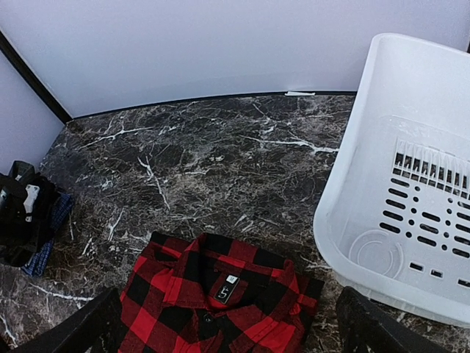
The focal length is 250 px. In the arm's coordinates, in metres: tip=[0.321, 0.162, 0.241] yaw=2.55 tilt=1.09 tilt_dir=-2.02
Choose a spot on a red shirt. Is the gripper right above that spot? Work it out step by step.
Red shirt: at (214, 293)
Where the gripper would land: (275, 322)
Gap right in the image ≈ -0.072 m
Gap up in the image ≈ 0.039 m
Image right, in the arm's axes = (cos(yaw), sin(yaw)) = (cos(2.55), sin(2.55)) = (-0.830, 0.558)
Image up, in the arm's axes = (-sin(yaw), cos(yaw)) = (-0.558, -0.830)
Move = gap right × image right + gap up × image up = -0.072 × (-0.830, 0.558) + 0.039 × (-0.558, -0.830) = (0.038, -0.073) m
Target = tip + move = (0.321, 0.162) + (0.038, -0.073) = (0.359, 0.089) m
Length of the move = √(0.038² + (-0.073)²) = 0.082 m
Lined up (within 0.02 m)? 0.082 ≥ 0.02, so no
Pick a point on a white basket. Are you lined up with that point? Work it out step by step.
White basket: at (392, 220)
Where the gripper would land: (275, 322)
Gap right in the image ≈ 0.167 m
Gap up in the image ≈ 0.105 m
Image right, in the arm's axes = (cos(yaw), sin(yaw)) = (cos(2.55), sin(2.55)) = (-0.830, 0.558)
Image up, in the arm's axes = (-sin(yaw), cos(yaw)) = (-0.558, -0.830)
Move = gap right × image right + gap up × image up = 0.167 × (-0.830, 0.558) + 0.105 × (-0.558, -0.830) = (-0.197, 0.006) m
Target = tip + move = (0.321, 0.162) + (-0.197, 0.006) = (0.124, 0.168) m
Length of the move = √((-0.197)² + 0.006²) = 0.197 m
Lined up (within 0.02 m)? 0.197 ≥ 0.02, so no
